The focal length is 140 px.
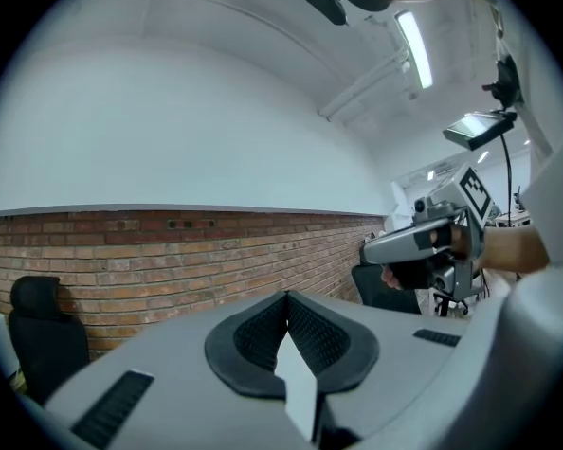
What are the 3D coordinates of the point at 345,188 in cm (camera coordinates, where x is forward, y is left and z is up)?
(142.5, -68.4, 39.8)

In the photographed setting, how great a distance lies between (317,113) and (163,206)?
198.7 cm

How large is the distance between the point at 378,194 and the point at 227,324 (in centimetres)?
301.7

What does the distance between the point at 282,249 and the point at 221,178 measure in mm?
562

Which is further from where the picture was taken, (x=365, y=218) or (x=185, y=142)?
(x=365, y=218)

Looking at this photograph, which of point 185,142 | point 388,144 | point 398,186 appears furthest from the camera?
point 398,186

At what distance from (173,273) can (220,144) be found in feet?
2.172

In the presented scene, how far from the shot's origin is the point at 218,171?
62.3cm

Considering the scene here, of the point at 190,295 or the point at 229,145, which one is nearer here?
the point at 190,295

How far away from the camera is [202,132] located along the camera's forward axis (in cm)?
60.2

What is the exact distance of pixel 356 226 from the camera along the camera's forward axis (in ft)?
5.569

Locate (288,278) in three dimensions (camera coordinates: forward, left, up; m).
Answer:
(0.893, -0.045, -0.345)

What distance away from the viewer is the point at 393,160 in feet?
8.154

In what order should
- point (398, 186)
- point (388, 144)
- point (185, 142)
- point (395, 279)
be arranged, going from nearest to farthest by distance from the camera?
point (395, 279)
point (185, 142)
point (388, 144)
point (398, 186)

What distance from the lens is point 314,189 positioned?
1.059 m

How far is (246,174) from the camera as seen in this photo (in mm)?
717

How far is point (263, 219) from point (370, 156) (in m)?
3.224

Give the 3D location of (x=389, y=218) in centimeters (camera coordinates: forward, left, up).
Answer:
(258.9, -227.5, 14.2)

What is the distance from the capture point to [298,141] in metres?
1.091

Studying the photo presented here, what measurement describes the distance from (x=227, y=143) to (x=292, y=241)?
0.728 meters

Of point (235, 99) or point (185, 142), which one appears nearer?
point (185, 142)

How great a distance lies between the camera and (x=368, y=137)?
8.768 ft

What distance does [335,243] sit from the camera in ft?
4.311
